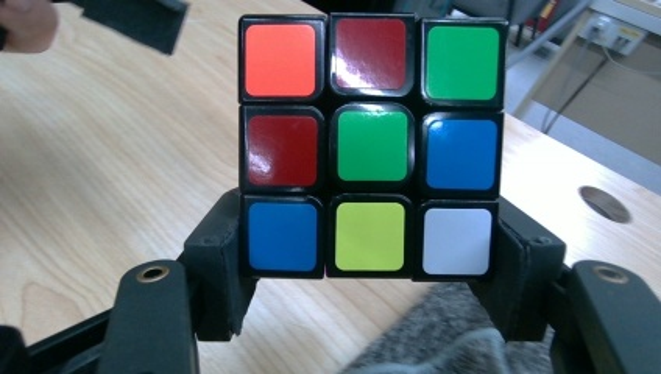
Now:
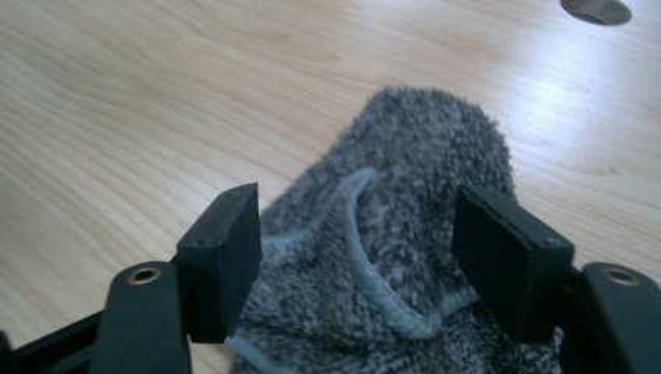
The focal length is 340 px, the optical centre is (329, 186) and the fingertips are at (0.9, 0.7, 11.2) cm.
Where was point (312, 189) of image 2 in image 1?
[426, 326]
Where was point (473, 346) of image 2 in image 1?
out of view
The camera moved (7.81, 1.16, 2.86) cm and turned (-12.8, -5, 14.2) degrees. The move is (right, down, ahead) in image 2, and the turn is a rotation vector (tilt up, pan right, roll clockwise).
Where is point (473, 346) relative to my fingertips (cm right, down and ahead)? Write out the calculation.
Match in image 1: out of view, so can't triangulate
Depth by eye ≈ 9.8 cm
Right of the camera = (x - centre x) × depth / focal length = (473 - 329) × 9.8 / 340 = 4.2 cm
Down from the camera = (y - centre y) × depth / focal length = (346 - 186) × 9.8 / 340 = 4.6 cm
From the fingertips = (right, down, depth) - fingertips = (4.2, 4.6, 9.8) - (0.9, 0.7, 11.2) = (3.3, 3.9, -1.4) cm
Would closing now pinch that exact spot? no
